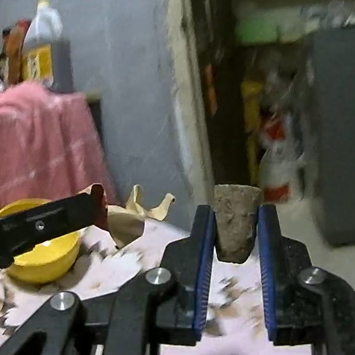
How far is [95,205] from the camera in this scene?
17.2cm

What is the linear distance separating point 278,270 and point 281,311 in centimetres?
1.5

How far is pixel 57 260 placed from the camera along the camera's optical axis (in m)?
0.377

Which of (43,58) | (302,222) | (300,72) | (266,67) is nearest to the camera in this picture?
(43,58)

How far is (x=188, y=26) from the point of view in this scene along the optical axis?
700 mm

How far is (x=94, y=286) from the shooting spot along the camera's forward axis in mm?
395

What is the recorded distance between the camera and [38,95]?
1.884 feet

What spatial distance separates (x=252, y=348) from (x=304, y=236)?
43.47 inches

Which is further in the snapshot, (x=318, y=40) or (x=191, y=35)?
(x=318, y=40)

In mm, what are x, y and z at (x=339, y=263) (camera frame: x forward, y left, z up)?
(1035, -587, -340)

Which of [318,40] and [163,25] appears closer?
[163,25]

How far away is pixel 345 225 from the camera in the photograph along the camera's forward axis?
1.085 m

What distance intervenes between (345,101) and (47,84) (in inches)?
35.58

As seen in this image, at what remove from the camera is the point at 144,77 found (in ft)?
2.425

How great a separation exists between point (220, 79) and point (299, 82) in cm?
38.5

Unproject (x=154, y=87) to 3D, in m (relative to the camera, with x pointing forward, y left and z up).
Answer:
(0.740, 0.061, 0.217)

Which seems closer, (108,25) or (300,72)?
(108,25)

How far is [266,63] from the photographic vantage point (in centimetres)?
165.2

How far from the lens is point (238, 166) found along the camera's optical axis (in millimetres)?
1591

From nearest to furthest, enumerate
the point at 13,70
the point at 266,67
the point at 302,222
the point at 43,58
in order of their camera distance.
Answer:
1. the point at 43,58
2. the point at 13,70
3. the point at 302,222
4. the point at 266,67

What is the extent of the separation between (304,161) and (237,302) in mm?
1316

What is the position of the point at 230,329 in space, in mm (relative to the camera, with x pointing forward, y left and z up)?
(306, -49, -164)

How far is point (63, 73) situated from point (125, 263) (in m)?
0.465
